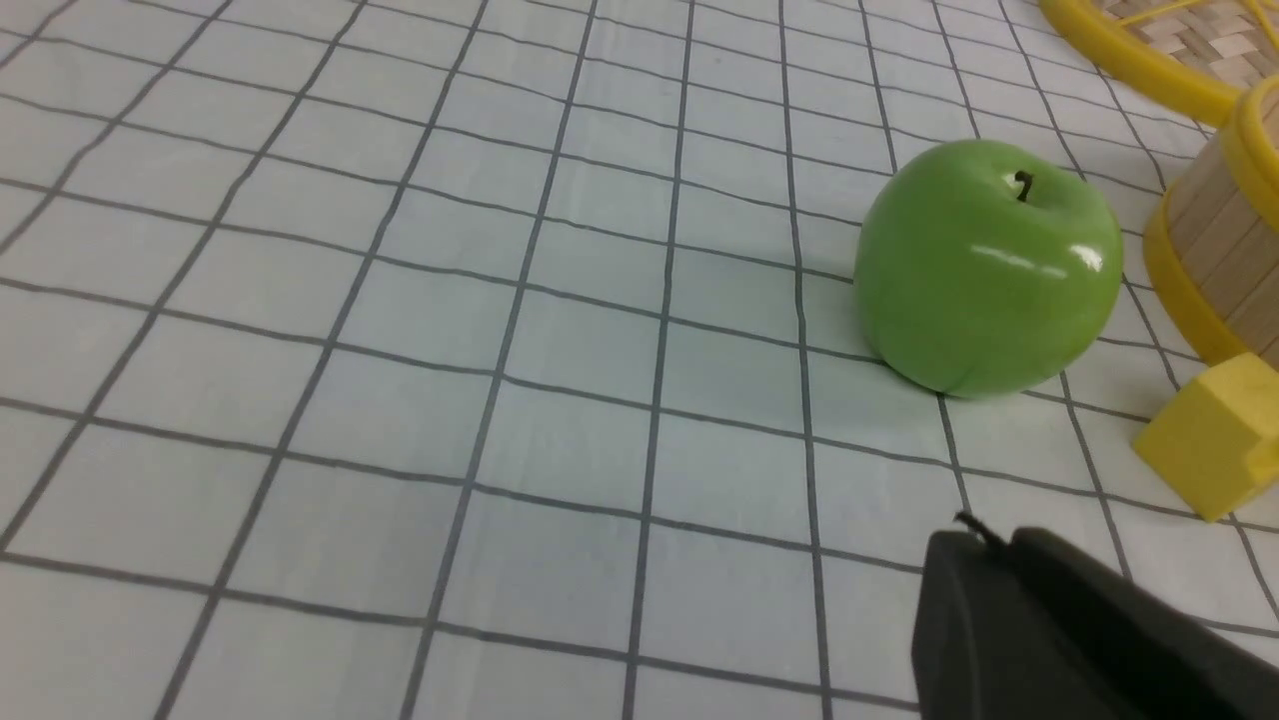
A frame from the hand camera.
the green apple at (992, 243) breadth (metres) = 0.078
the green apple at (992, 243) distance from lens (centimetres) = 26.0
